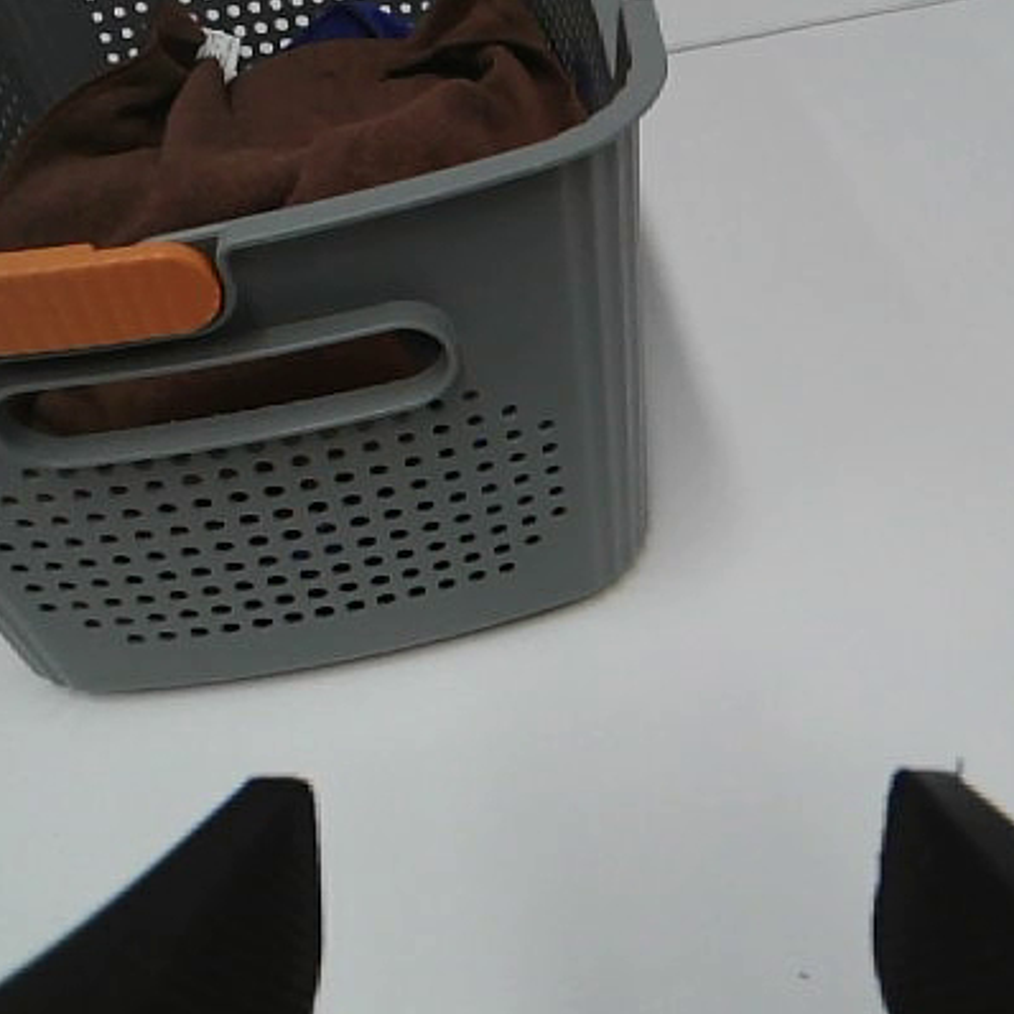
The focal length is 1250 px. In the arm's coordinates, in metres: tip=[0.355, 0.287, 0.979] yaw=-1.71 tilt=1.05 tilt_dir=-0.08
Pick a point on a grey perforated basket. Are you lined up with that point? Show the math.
Grey perforated basket: pixel (319, 500)
Where the gripper would land if lowered vertically: below the image
Offset right in the image ~ -0.095 m
Offset up in the image ~ 0.195 m
Image right, in the arm's axes = (cos(yaw), sin(yaw)) = (cos(-1.71), sin(-1.71)) = (-0.139, -0.990)
Image up, in the arm's axes = (-sin(yaw), cos(yaw)) = (0.990, -0.139)
Move = offset right * image right + offset up * image up = -0.095 * (-0.139, -0.990) + 0.195 * (0.990, -0.139) = (0.206, 0.067) m
New position = tip + move = (0.355, 0.287) + (0.206, 0.067) = (0.561, 0.354) m
Length of the move = sqrt(0.206**2 + 0.067**2) = 0.217 m
Lined up (within 0.02 m)? 0.217 >= 0.02, so no
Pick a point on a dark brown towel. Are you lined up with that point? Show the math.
Dark brown towel: pixel (268, 115)
Where the gripper would land if lowered vertically: below the image
Offset right in the image ~ -0.140 m
Offset up in the image ~ 0.393 m
Image right, in the arm's axes = (cos(yaw), sin(yaw)) = (cos(-1.71), sin(-1.71)) = (-0.139, -0.990)
Image up, in the arm's axes = (-sin(yaw), cos(yaw)) = (0.990, -0.139)
Move = offset right * image right + offset up * image up = -0.140 * (-0.139, -0.990) + 0.393 * (0.990, -0.139) = (0.409, 0.084) m
New position = tip + move = (0.355, 0.287) + (0.409, 0.084) = (0.764, 0.371) m
Length of the move = sqrt(0.409**2 + 0.084**2) = 0.418 m
Lined up (within 0.02 m)? 0.418 >= 0.02, so no
